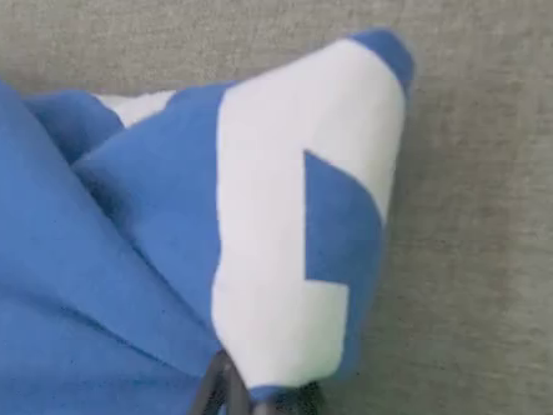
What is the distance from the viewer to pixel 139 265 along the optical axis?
11.8 cm

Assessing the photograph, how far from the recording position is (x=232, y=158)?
0.101 metres

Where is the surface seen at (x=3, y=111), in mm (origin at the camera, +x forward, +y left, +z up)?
(149, 65, 22)

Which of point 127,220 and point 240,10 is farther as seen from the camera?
point 240,10

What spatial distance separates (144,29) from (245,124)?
0.089 meters

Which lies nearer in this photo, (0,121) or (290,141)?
(290,141)

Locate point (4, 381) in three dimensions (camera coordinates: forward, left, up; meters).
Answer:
(0.128, 0.059, -0.037)

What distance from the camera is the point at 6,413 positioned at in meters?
0.126

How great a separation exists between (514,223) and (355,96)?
0.037m

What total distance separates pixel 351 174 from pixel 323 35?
58mm

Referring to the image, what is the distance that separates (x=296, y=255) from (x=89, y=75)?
12.1 cm

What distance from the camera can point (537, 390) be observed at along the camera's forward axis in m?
0.101

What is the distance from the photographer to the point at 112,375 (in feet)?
0.396

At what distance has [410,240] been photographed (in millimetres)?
119

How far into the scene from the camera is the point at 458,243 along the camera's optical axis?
11.4cm

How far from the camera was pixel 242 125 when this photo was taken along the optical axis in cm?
10.2

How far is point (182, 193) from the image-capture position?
11.4cm

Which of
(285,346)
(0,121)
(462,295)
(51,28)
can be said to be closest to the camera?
(285,346)

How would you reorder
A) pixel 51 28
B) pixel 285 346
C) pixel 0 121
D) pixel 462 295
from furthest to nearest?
pixel 51 28 → pixel 0 121 → pixel 462 295 → pixel 285 346

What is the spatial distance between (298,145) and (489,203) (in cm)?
4.0

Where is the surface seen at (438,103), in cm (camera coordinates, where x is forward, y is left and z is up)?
(12.4, -3.1, 2.0)

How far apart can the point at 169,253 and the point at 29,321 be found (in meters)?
0.041

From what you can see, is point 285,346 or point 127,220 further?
point 127,220
